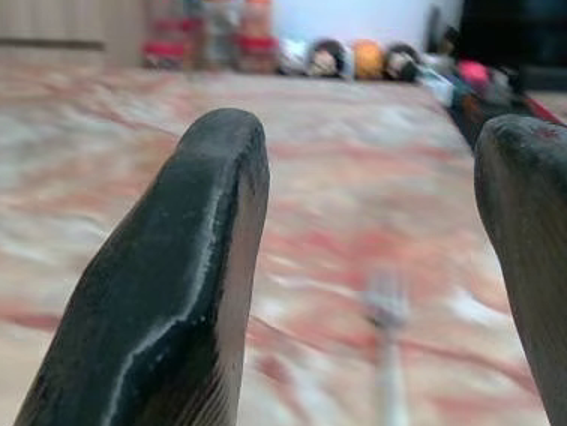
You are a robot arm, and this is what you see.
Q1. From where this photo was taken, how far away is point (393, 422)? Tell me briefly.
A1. 29.0 centimetres, roughly.

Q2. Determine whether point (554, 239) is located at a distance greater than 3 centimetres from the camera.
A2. Yes

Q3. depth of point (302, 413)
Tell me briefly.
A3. 29.4 centimetres or so.

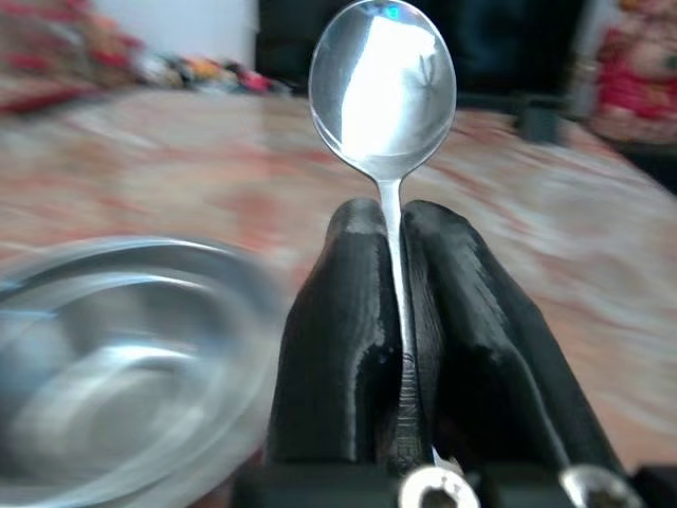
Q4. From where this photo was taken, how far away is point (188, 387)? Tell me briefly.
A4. 18.2 centimetres, roughly.

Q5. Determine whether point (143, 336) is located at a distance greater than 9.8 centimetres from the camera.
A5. Yes

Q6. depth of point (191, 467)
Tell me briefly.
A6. 14.3 centimetres or so.

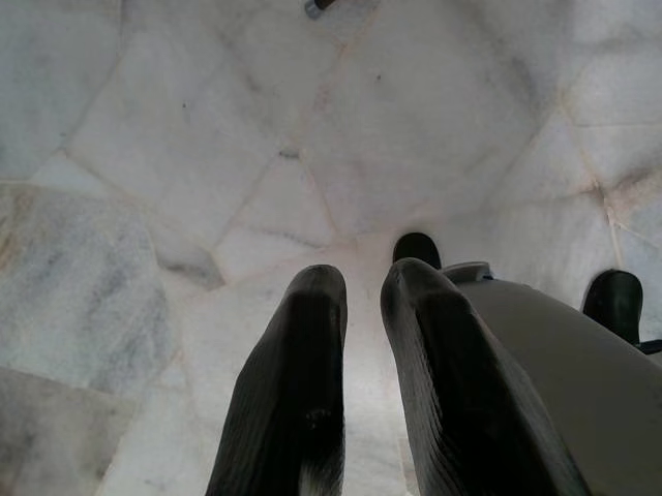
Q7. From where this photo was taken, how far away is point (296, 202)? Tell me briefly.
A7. 64.6 centimetres, roughly.

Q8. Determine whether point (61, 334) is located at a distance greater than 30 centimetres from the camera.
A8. Yes

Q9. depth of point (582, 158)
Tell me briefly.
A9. 60.4 centimetres or so.

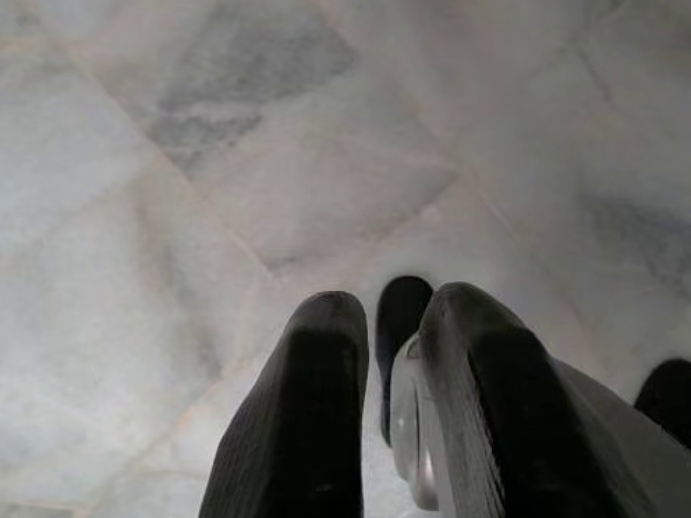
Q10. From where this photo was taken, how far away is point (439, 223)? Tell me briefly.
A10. 64.3 centimetres, roughly.

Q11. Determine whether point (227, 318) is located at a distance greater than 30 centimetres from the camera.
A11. Yes

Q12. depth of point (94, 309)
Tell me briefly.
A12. 66.6 centimetres or so.

